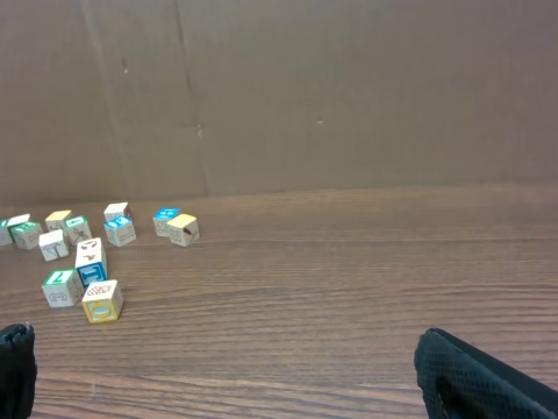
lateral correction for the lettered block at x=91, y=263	Left.
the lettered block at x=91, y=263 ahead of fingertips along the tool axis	302 mm.
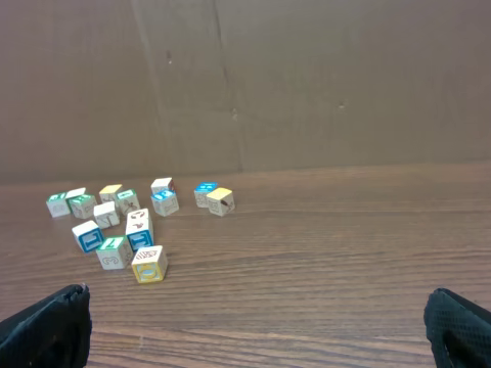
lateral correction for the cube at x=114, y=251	Left.
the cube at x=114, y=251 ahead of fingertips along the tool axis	264 mm.
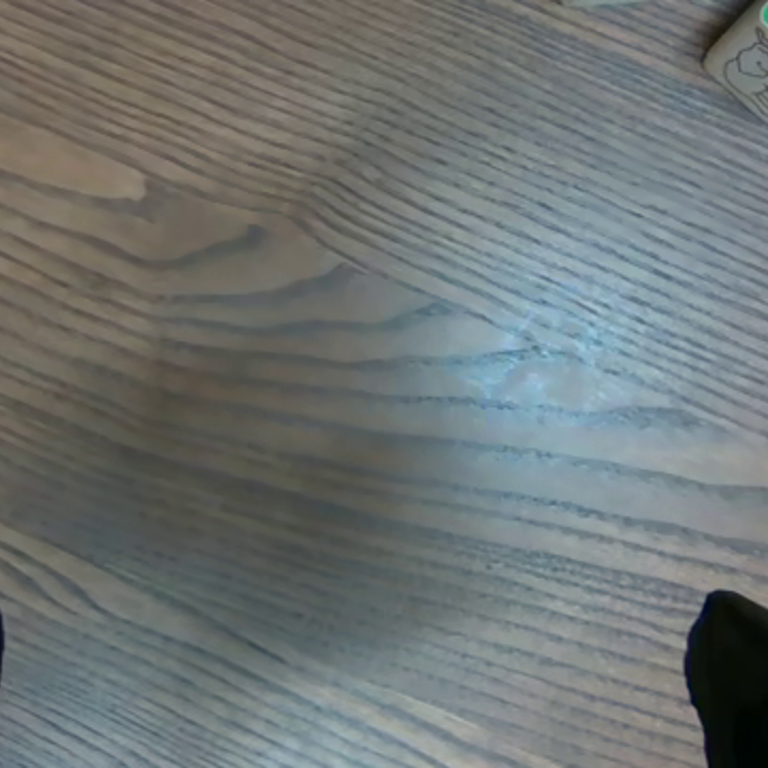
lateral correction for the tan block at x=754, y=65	Right.
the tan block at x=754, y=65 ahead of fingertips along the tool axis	142 mm.
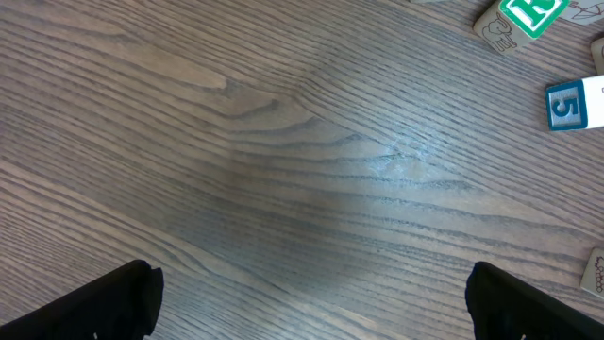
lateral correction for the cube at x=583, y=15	Right.
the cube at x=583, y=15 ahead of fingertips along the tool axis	149 mm.
